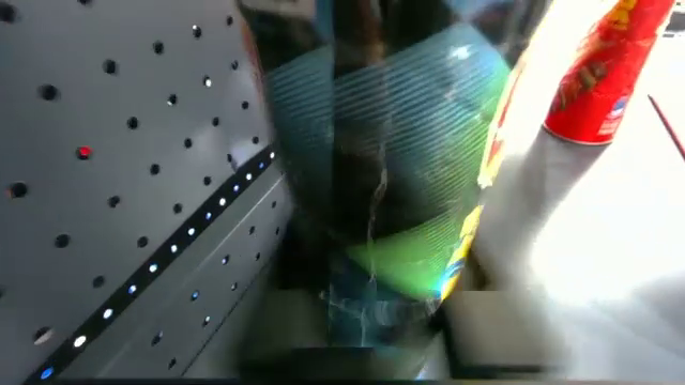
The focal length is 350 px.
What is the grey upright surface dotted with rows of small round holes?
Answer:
A perforated metal panel
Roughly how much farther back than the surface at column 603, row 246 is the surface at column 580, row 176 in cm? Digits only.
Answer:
6.9
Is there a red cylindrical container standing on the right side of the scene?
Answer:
Yes, a red cylindrical container stands at the upper right.
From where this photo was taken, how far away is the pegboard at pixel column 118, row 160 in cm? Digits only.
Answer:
14.4
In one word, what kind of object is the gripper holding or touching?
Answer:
Bag
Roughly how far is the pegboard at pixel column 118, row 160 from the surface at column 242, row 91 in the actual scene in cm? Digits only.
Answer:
8.6
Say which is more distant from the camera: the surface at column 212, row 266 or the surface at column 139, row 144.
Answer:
surface at column 212, row 266
